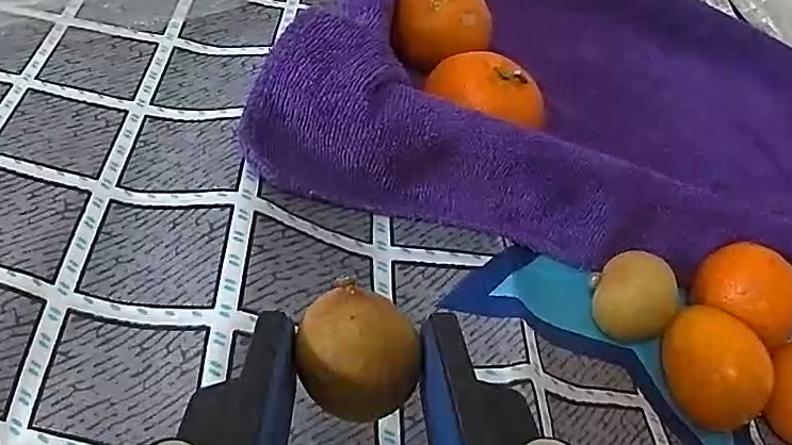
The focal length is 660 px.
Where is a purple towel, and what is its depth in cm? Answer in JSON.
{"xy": [688, 130], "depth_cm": 28.7}
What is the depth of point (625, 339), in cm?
18.0
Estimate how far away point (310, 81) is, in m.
0.181
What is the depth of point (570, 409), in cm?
16.1
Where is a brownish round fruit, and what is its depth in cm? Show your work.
Position in the image: (356, 346)
Opposite edges: (298, 326), (416, 385)
Size in the image = √((416 − 298)² + (385 − 326)²) = 132 px
True size ≈ 2.2 cm
Depth = focal length × true size / size in the image = 660 × 2.2 / 132 = 11.0 cm
